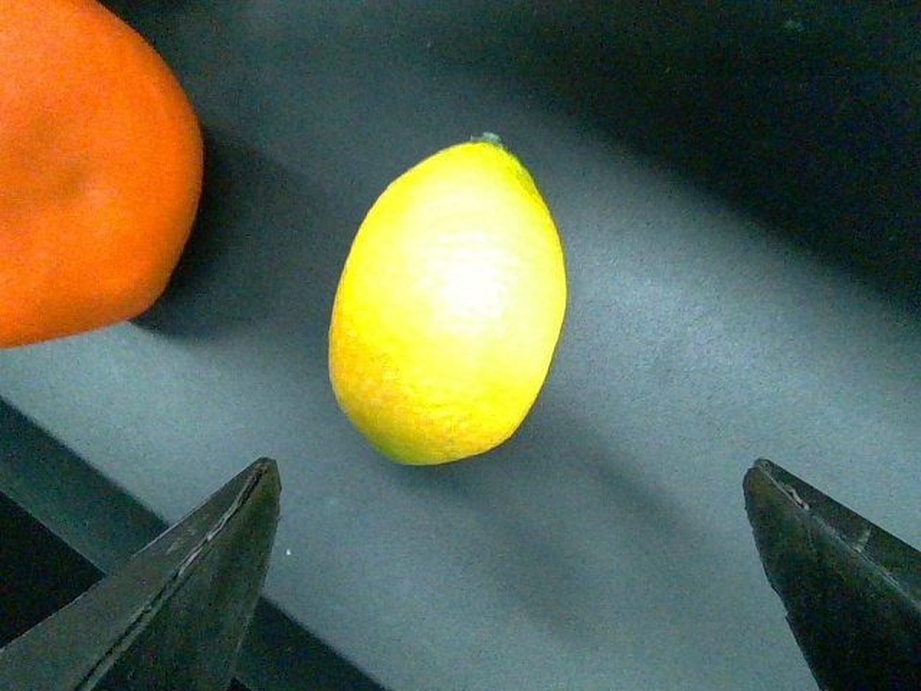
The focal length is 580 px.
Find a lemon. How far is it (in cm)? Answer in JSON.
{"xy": [448, 303], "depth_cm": 12.4}
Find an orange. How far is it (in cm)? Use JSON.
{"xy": [74, 173], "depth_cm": 12.6}
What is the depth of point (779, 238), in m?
0.158
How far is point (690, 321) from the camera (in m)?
0.161
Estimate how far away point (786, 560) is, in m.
0.088
